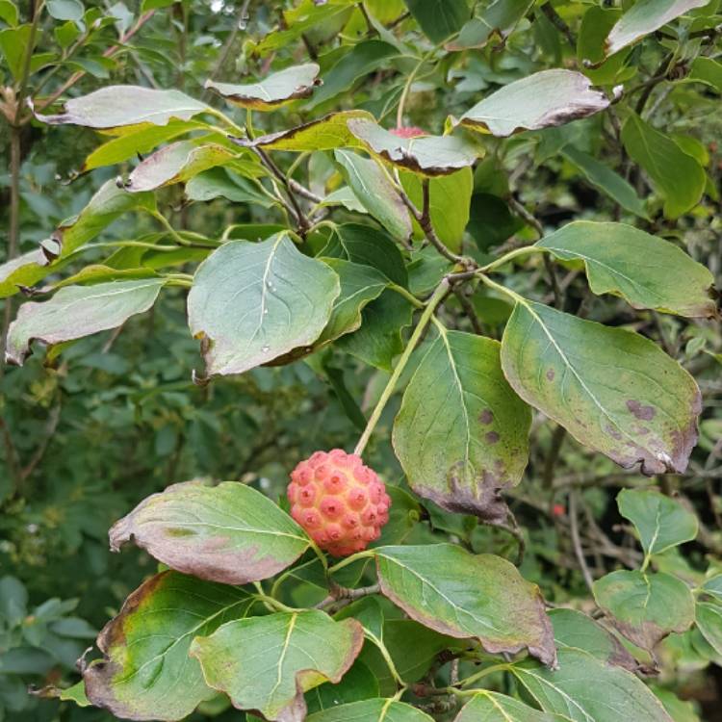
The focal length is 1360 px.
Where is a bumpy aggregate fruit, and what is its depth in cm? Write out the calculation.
Location: (338, 502)
Edge pixels: (306, 459), (369, 541)
Span in pixels = sqrt((369 - 306)^2 + (541 - 459)^2) = 103 px
Physical span: about 2.4 cm
Distance from the camera = focal length * physical span / span in pixels = 1360 * 2.4 / 103 = 31.7 cm
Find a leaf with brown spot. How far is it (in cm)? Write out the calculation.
Location: (214, 531)
Edge pixels: (117, 522), (308, 543)
Span in pixels = sqrt((308 - 117)^2 + (543 - 522)^2) = 192 px
Physical span: about 4.3 cm
Distance from the camera = focal length * physical span / span in pixels = 1360 * 4.3 / 192 = 30.5 cm
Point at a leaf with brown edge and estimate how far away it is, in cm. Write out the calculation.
Location: (604, 387)
Edge pixels: (507, 325), (694, 443)
Span in pixels = sqrt((694 - 507)^2 + (443 - 325)^2) = 221 px
Physical span: about 5.3 cm
Distance from the camera = focal length * physical span / span in pixels = 1360 * 5.3 / 221 = 32.6 cm
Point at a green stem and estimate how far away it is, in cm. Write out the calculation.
Location: (401, 365)
Edge pixels: (355, 453), (446, 280)
Span in pixels = sqrt((446 - 355)^2 + (453 - 280)^2) = 195 px
Physical span: about 4.9 cm
Distance from the camera = focal length * physical span / span in pixels = 1360 * 4.9 / 195 = 34.2 cm
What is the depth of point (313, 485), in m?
0.322
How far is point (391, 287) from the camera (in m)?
0.365
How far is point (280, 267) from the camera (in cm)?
33.7
